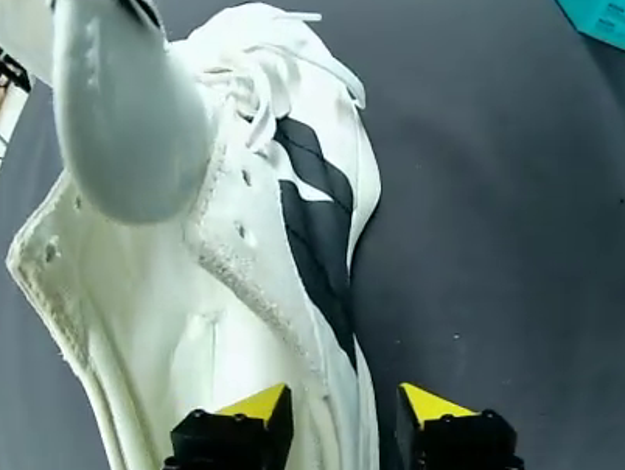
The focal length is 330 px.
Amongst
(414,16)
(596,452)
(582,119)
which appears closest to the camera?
(596,452)

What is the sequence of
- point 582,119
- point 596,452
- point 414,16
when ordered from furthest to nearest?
point 414,16 → point 582,119 → point 596,452

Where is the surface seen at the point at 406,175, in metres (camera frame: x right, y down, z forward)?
(0.049, -0.032, 0.166)

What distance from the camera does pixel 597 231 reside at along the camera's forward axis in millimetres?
137

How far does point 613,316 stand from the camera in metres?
0.12

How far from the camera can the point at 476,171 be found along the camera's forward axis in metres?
0.16

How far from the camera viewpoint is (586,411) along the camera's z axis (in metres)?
0.11

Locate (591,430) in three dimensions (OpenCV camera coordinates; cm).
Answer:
(15.4, 10.6, 10.7)

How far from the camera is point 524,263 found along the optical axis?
0.14 meters

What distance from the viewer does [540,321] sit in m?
0.13

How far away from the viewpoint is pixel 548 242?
0.14 metres

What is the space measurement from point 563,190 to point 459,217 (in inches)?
2.85

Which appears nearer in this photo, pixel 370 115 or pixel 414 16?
pixel 370 115

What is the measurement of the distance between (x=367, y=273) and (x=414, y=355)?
0.05m

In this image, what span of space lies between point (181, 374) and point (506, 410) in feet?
0.53

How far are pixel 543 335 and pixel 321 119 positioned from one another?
0.529 ft

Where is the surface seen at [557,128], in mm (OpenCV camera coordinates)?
(153, -74, 158)

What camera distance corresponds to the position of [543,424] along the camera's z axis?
117 millimetres

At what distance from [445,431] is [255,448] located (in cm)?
5.0

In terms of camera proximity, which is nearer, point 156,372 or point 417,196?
point 156,372

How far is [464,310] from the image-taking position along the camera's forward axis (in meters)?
0.14

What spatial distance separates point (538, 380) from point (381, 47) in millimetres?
225
